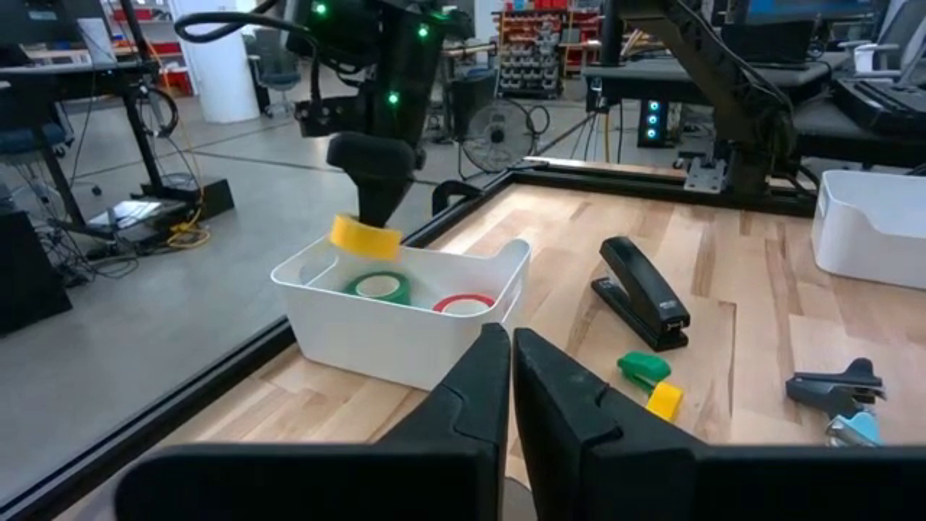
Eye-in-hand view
Which direction, left or right, would a camera pan that heads away from the black stapler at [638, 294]?
Options: right | left
left

Should a stitched panorama frame go on the right or left edge to reveal more space on the yellow tape roll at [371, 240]'s side of the gripper?
Options: left | right
left

Looking from the camera, on which side of the yellow tape roll would you find the black stapler, left or right?
Options: left | right
right

